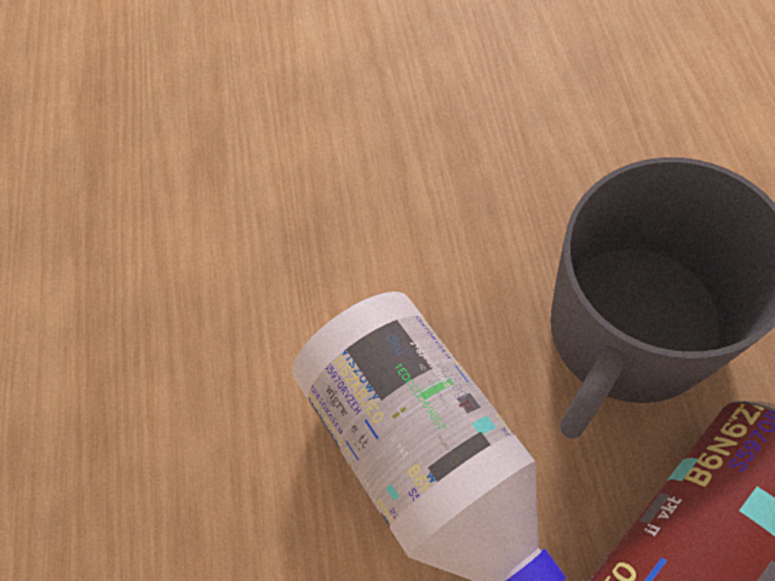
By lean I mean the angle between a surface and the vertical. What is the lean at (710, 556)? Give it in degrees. 68
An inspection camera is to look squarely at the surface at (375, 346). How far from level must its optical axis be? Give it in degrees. 80
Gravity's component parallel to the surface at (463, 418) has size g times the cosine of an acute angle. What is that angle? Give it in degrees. 58
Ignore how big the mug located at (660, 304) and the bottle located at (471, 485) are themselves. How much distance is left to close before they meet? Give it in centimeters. 1.6
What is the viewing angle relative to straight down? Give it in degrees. 24
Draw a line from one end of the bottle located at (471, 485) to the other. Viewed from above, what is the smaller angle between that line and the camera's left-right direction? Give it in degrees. 56
